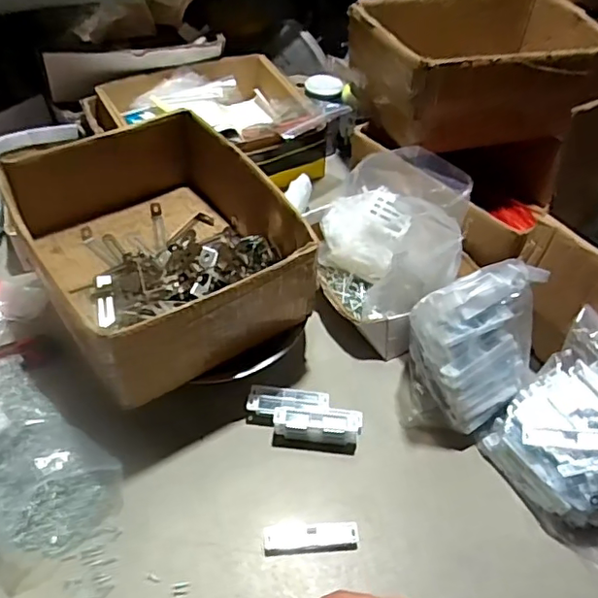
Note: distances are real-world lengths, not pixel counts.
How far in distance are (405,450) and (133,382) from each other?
1.013 feet

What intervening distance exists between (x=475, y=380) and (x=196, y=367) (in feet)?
0.984

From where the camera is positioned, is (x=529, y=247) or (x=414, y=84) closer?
(x=529, y=247)

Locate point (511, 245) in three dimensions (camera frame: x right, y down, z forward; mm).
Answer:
(274, -69, 731)

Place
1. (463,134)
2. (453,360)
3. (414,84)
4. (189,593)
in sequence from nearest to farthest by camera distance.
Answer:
(189,593) < (453,360) < (414,84) < (463,134)

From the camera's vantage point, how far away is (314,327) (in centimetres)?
76.3

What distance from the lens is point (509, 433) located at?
0.614m

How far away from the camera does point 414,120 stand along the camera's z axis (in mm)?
768

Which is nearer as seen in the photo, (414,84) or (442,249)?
(442,249)

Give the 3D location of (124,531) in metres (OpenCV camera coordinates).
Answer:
(-0.175, 0.233, 0.566)

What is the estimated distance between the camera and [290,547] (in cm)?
56.4

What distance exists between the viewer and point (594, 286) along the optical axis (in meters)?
0.611

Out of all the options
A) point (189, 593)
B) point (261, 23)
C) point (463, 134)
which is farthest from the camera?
point (261, 23)

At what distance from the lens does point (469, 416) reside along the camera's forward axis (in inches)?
24.54

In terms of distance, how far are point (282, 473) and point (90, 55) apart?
694 mm

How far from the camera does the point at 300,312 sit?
66.2 centimetres

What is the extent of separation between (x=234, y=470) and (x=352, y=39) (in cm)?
62.7

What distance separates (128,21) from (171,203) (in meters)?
0.329

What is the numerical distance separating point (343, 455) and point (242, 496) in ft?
0.406

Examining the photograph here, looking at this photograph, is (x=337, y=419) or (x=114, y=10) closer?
(x=337, y=419)

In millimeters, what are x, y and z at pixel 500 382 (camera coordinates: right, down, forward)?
(225, 93, 629)

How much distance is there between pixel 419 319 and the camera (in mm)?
624

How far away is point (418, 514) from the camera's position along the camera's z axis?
0.597 metres
